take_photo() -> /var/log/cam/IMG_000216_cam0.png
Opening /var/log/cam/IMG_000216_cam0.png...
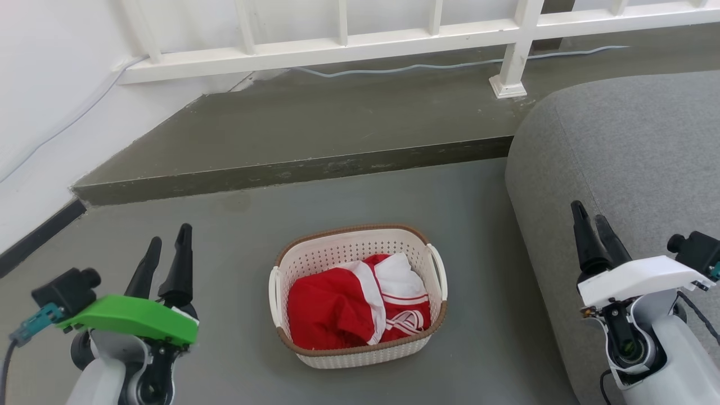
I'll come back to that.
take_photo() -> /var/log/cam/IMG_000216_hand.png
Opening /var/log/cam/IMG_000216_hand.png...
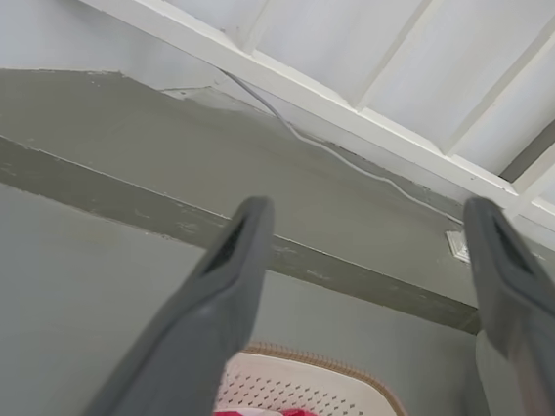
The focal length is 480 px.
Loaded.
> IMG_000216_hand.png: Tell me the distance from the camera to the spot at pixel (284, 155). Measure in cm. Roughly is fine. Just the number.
90
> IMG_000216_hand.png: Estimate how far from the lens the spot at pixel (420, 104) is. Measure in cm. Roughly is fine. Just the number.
100
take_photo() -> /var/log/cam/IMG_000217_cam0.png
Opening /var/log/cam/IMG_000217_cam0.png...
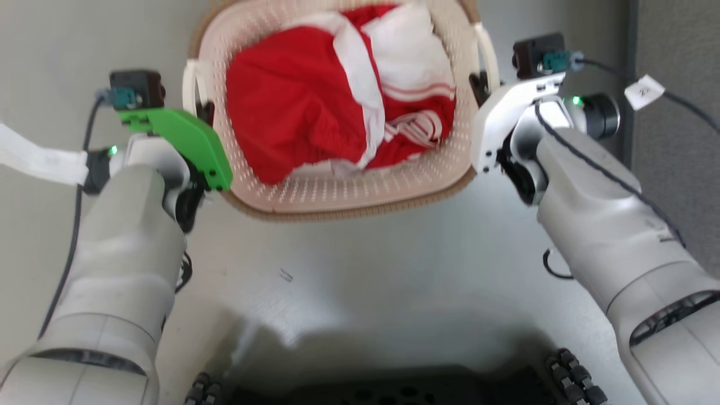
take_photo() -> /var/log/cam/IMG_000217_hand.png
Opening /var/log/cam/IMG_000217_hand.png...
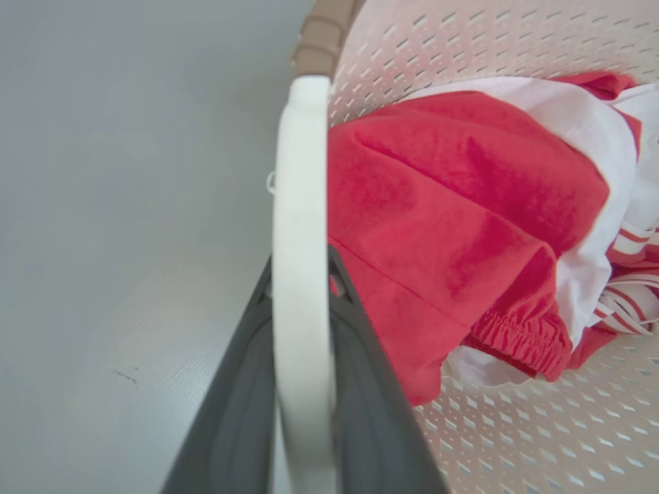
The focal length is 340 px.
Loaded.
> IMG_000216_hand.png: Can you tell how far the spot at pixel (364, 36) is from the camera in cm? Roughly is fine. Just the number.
90
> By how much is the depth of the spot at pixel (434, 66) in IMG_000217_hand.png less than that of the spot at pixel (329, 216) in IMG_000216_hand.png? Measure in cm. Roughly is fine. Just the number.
68
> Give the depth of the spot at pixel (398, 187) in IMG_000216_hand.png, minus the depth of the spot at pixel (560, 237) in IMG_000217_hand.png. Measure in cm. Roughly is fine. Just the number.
80
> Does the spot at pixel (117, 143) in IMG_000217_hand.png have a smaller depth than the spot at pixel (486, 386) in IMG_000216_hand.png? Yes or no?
yes
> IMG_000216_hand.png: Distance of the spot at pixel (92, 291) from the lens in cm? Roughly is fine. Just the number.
63
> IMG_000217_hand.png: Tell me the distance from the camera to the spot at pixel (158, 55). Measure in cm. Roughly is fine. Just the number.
18
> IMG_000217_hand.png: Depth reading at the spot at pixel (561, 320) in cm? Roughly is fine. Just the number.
17
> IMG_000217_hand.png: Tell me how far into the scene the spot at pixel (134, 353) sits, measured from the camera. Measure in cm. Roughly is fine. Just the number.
19
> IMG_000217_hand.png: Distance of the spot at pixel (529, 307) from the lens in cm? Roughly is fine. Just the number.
16
